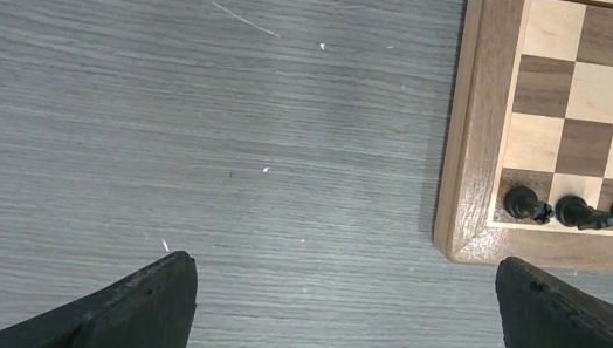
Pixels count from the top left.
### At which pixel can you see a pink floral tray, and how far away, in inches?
not in this picture

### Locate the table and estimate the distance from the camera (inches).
(x=150, y=93), 10.7 inches

